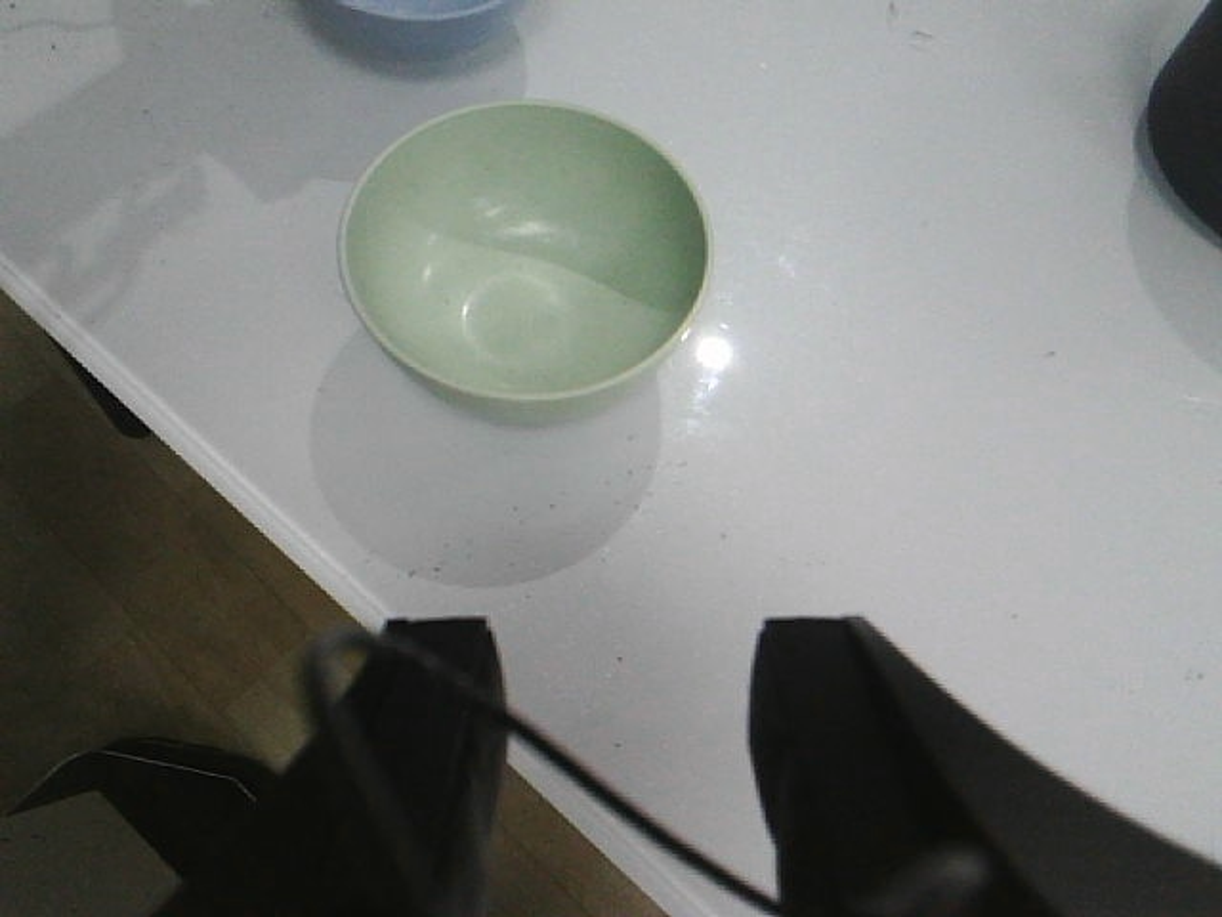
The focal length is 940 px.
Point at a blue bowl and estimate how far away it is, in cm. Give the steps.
Pixel: (379, 33)
Opposite edges: (335, 29), (505, 29)
Apparent span = 505 − 335 = 170 px
Physical span ≈ 7.8 cm
Depth = focal length × physical span ÷ apparent span = 940 × 7.8 ÷ 170 = 43.1 cm
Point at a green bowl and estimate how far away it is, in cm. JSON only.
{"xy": [524, 243], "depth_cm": 38.9}
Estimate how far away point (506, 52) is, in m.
0.46
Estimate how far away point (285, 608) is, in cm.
110.3
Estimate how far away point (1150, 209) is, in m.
0.45
